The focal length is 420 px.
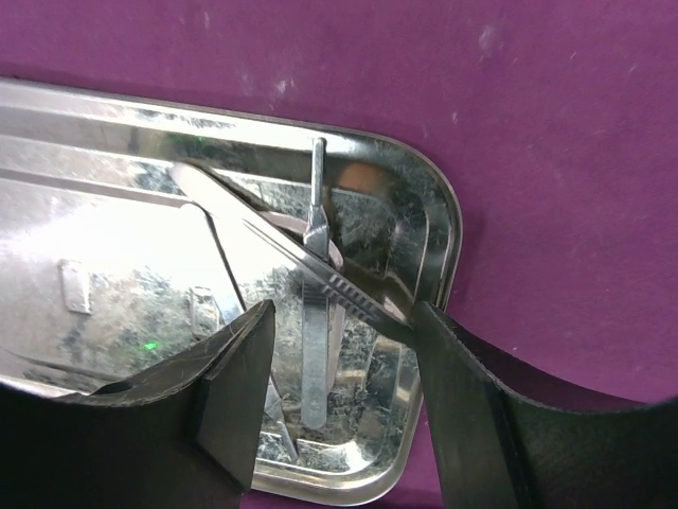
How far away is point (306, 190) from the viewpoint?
0.149 m

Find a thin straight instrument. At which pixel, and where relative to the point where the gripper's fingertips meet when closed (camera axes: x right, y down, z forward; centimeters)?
[316,319], offset (-1.1, 0.6, 1.8)

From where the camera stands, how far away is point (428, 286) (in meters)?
0.155

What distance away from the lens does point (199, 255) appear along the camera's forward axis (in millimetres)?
164

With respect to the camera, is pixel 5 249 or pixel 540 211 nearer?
pixel 540 211

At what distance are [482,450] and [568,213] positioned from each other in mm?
96

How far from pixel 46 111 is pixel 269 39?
3.45 inches

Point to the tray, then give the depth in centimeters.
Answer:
[445,212], 14.4 centimeters

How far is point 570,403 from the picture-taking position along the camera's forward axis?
61mm

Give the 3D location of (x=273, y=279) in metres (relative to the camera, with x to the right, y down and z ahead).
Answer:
(-0.029, 0.007, 0.163)

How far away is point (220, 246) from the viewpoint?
161 millimetres

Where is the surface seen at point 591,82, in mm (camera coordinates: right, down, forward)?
(74, -54, 125)

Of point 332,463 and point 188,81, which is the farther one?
point 332,463

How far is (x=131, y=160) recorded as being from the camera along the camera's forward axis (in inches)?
6.03

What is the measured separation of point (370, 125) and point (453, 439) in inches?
3.85

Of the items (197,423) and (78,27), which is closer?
(197,423)

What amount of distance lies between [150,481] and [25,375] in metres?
0.191

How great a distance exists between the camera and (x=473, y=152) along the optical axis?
0.137 metres

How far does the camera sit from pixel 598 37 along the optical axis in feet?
0.397
